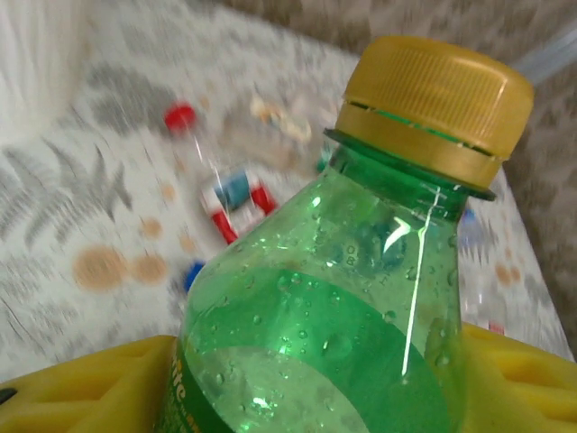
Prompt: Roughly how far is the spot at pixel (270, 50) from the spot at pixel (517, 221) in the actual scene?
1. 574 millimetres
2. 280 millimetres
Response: 1

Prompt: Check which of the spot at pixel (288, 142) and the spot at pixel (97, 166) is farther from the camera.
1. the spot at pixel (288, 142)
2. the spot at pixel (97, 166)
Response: 1

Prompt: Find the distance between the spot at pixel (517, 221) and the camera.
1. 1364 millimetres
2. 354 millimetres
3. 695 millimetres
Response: 3

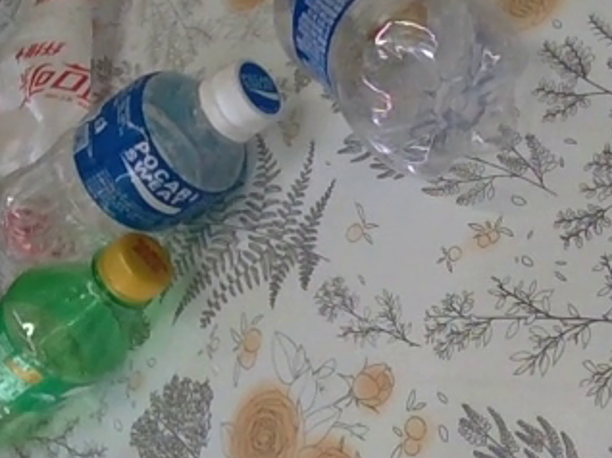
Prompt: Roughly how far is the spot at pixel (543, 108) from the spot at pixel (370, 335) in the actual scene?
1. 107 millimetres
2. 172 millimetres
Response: 1

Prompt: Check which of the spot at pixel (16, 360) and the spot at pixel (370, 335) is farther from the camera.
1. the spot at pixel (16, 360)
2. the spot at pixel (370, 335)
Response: 1

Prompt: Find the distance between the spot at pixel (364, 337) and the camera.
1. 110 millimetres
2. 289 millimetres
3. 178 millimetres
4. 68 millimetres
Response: 2

